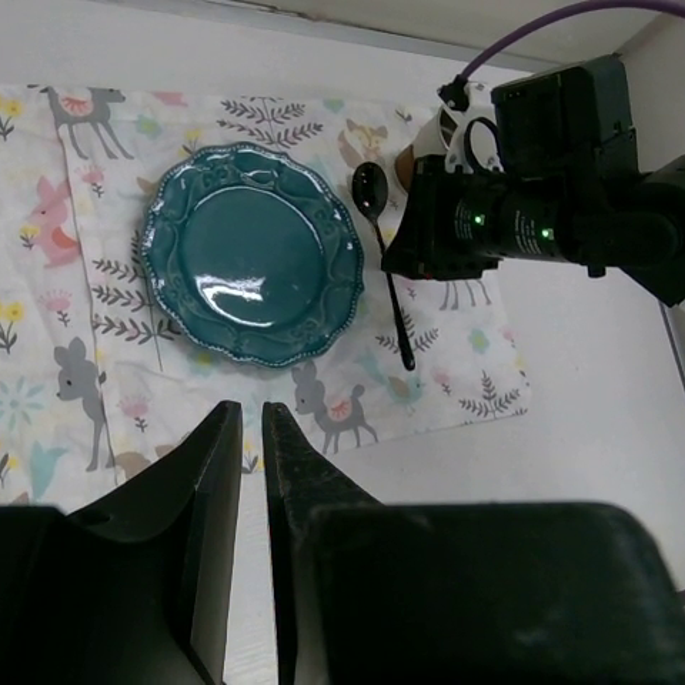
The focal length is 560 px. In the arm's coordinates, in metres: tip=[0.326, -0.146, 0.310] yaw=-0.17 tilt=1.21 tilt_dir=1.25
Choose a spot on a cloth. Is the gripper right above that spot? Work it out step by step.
Cloth: pixel (17, 186)
Going straight down, the gripper lands at: (114, 478)
Gap right in the image: about -0.092 m
Gap up in the image: about 0.221 m
Image right, in the arm's axes = (cos(yaw), sin(yaw)) = (cos(-0.17), sin(-0.17)) = (0.986, -0.169)
Image up, in the arm's axes = (-sin(yaw), cos(yaw)) = (0.169, 0.986)
Move = gap right * image right + gap up * image up = -0.092 * (0.986, -0.169) + 0.221 * (0.169, 0.986) = (-0.053, 0.233) m
Target = tip + move = (0.326, -0.146) + (-0.053, 0.233) = (0.273, 0.087) m
Length of the move = sqrt((-0.053)^2 + 0.233^2) = 0.239 m
Lined up (within 0.02 m)? 0.239 >= 0.02, so no
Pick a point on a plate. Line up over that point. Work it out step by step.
Plate: pixel (253, 250)
Going straight down, the gripper lands at: (114, 478)
Gap right in the image: about 0.104 m
Gap up in the image: about 0.198 m
Image right, in the arm's axes = (cos(yaw), sin(yaw)) = (cos(-0.17), sin(-0.17)) = (0.986, -0.169)
Image up, in the arm's axes = (-sin(yaw), cos(yaw)) = (0.169, 0.986)
Move = gap right * image right + gap up * image up = 0.104 * (0.986, -0.169) + 0.198 * (0.169, 0.986) = (0.136, 0.178) m
Target = tip + move = (0.326, -0.146) + (0.136, 0.178) = (0.462, 0.032) m
Length of the move = sqrt(0.136^2 + 0.178^2) = 0.224 m
Lined up before the move (within 0.02 m)? 0.224 >= 0.02, so no
